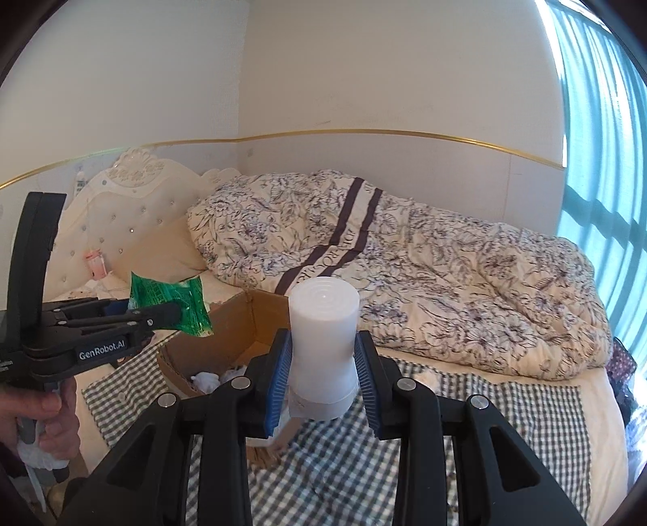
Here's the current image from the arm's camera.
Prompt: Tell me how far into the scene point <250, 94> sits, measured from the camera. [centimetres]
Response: 137.4 centimetres

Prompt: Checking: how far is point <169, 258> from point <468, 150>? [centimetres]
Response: 137.4 centimetres

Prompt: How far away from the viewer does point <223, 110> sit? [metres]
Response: 1.361 metres

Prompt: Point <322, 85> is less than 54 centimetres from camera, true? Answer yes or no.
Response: No

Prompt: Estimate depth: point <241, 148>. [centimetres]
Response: 154.7 centimetres

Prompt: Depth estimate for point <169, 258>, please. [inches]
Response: 32.8 inches

